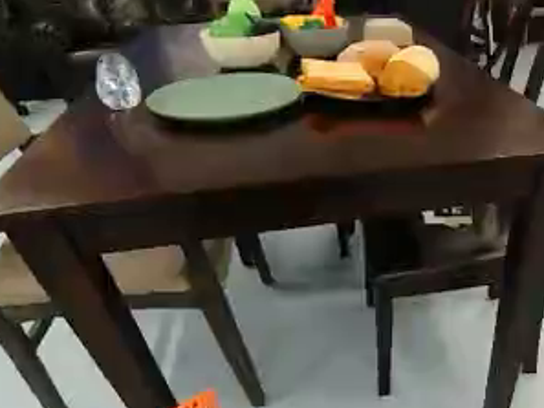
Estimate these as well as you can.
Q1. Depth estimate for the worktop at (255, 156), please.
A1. around 63.9 centimetres

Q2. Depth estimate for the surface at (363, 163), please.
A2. around 58.0 centimetres

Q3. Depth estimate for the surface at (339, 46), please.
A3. around 108.1 centimetres

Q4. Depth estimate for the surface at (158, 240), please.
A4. around 60.8 centimetres

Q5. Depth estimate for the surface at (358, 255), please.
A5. around 160.9 centimetres

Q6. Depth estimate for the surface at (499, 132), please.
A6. around 62.1 centimetres

